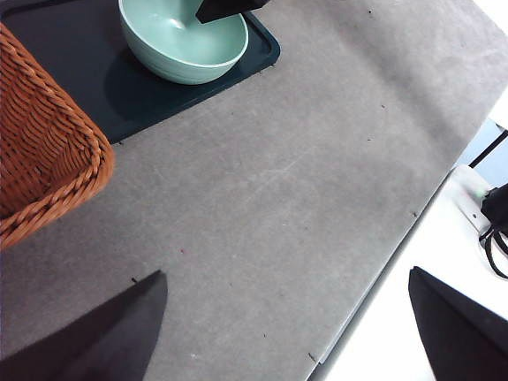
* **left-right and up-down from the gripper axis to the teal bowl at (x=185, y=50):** 11.2 cm left; 5.3 cm up
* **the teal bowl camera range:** 43.3 cm
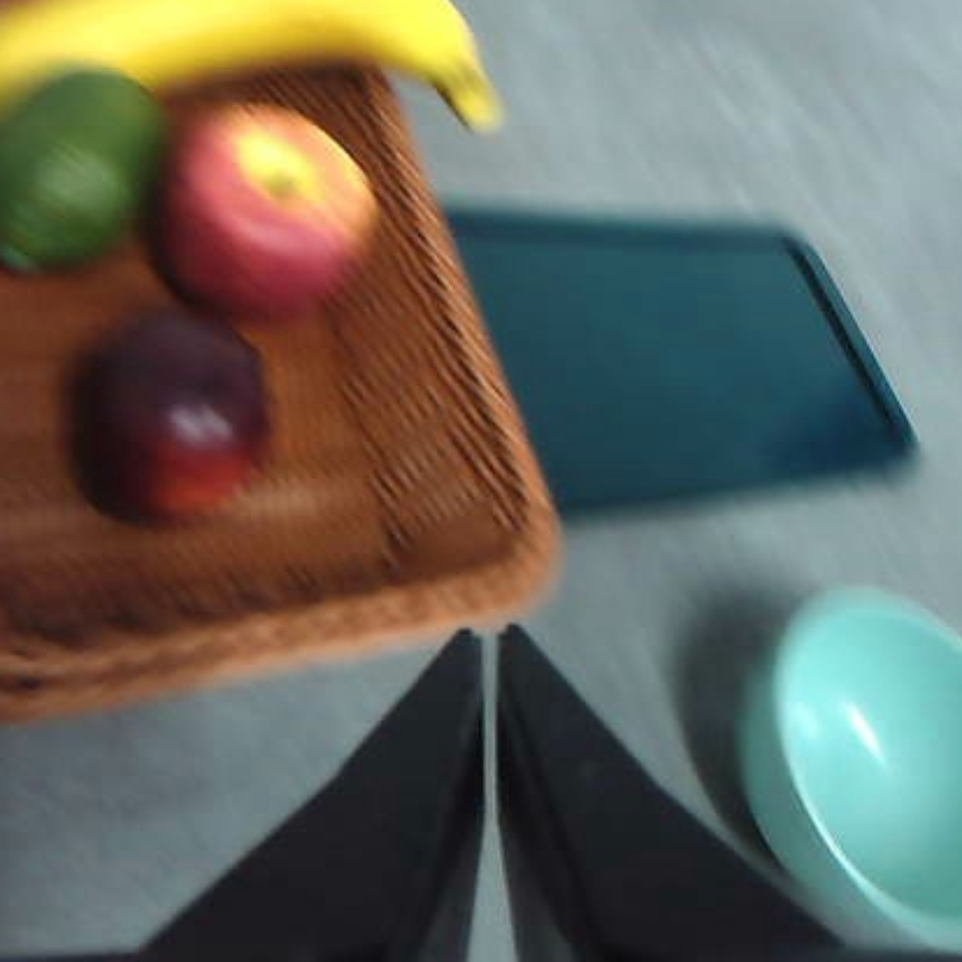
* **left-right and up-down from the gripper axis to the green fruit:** 13.7 cm left; 2.5 cm up
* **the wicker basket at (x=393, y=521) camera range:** 38.0 cm
